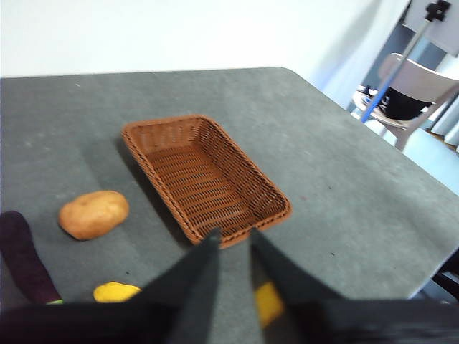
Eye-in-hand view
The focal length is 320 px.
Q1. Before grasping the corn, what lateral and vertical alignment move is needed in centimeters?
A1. left: 14.3 and down: 19.8

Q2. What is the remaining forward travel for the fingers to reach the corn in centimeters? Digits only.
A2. 20.0

